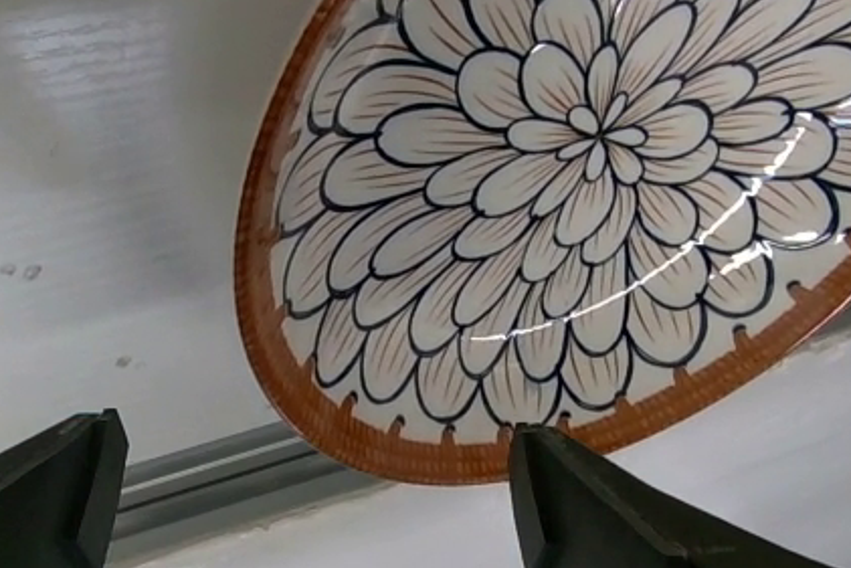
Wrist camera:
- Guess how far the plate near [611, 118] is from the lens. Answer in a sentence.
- The camera is separated from the plate by 7.8 in.
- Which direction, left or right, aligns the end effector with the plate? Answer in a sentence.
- The lateral correction needed for the plate is to the right.
